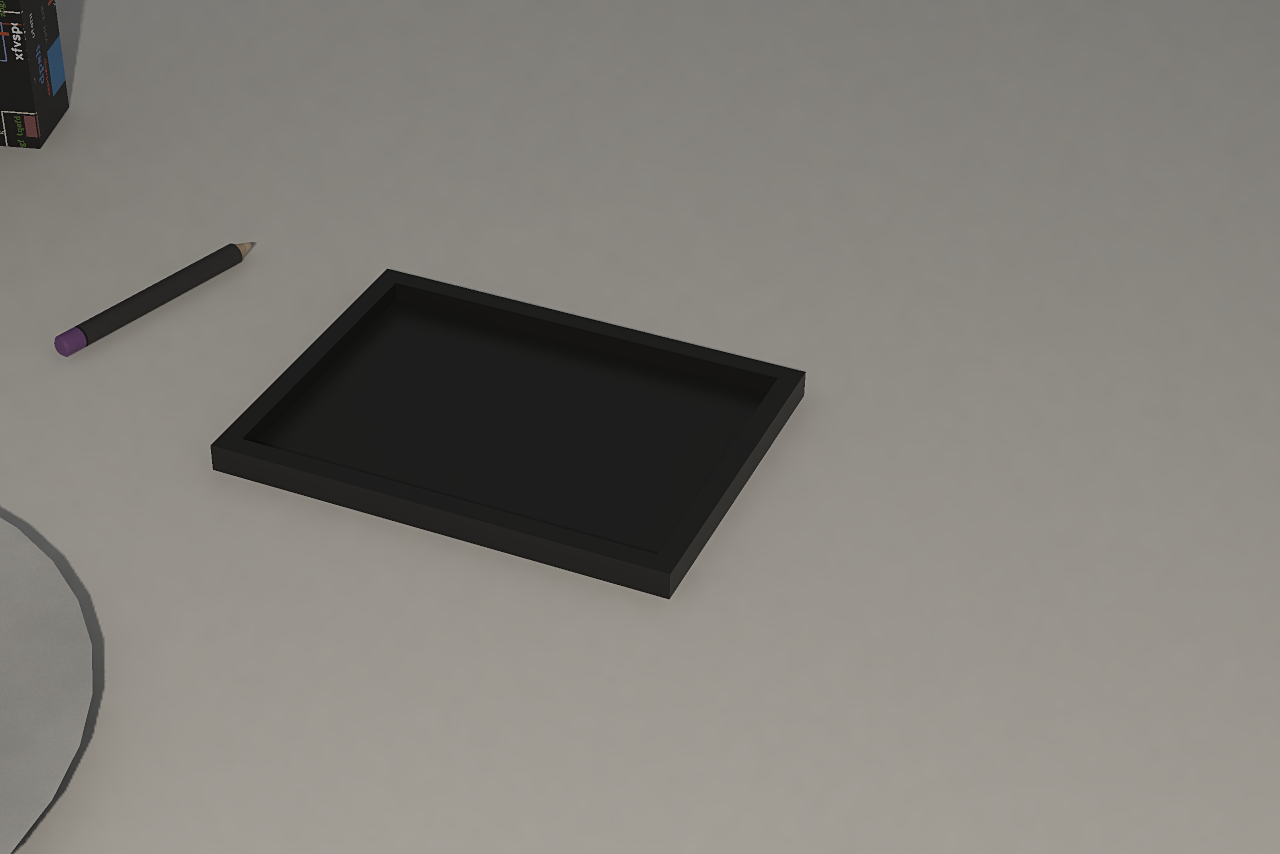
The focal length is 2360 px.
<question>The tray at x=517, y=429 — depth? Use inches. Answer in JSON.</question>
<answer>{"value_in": 32.0}</answer>
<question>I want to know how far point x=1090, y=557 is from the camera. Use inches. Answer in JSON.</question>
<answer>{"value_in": 30.2}</answer>
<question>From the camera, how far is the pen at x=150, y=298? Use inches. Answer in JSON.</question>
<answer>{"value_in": 34.3}</answer>
